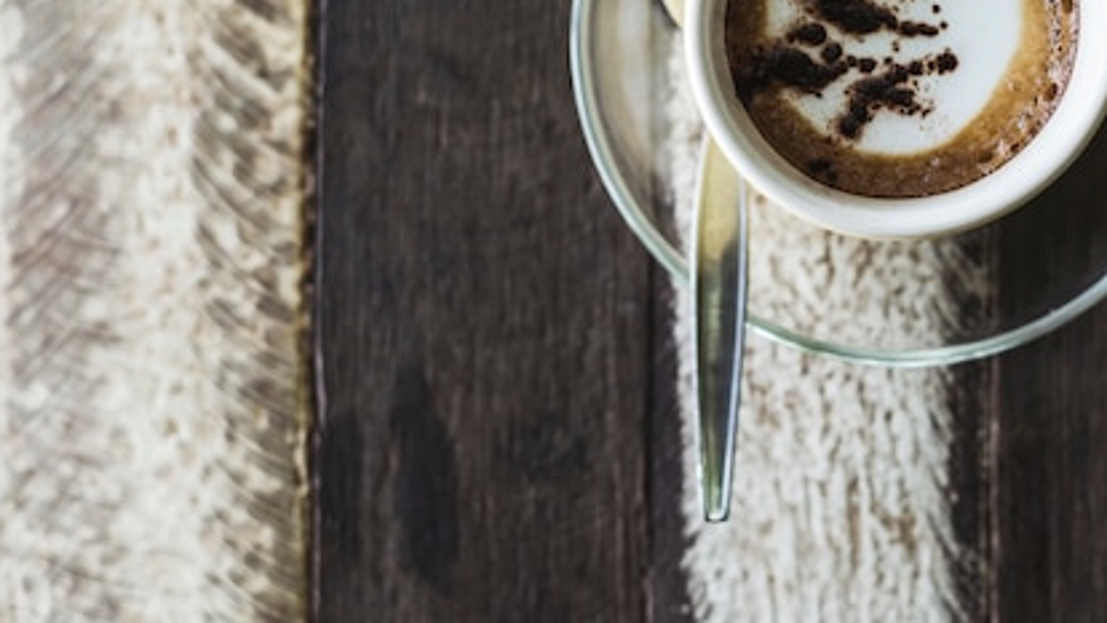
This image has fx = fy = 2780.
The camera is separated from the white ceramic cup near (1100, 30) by 512 mm.
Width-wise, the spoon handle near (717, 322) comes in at 10 mm.
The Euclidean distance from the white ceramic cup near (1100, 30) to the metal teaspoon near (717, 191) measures 90 mm.
